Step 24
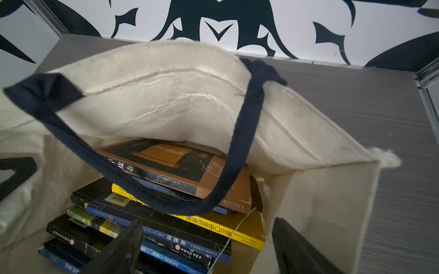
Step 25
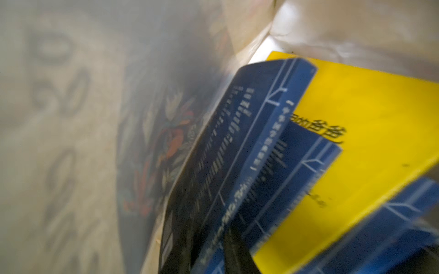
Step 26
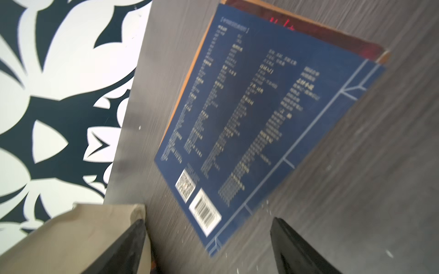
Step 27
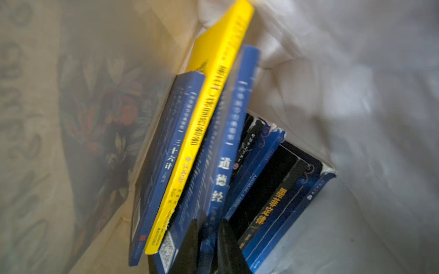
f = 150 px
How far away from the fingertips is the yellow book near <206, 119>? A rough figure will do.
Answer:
The fingertips are 7 cm from the yellow book near <206, 119>.
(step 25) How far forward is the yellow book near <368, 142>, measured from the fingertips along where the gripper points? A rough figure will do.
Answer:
It's 2 cm.
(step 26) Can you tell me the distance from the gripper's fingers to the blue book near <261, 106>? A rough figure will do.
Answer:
10 cm in a straight line.
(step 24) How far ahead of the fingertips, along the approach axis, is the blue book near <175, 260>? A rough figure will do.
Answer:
Close to 4 cm.
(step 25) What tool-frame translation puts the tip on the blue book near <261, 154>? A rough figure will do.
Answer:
The move is 3 cm right, 4 cm up and 1 cm forward.
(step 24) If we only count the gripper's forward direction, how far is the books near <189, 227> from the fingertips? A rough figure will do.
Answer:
6 cm ahead.
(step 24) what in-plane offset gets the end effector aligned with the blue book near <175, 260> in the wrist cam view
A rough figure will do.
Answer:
Just 4 cm left and 11 cm down.
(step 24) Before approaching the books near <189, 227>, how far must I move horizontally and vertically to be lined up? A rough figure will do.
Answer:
Roughly 3 cm left and 9 cm down.
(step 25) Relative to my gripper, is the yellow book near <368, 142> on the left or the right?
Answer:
From what I can see, right.
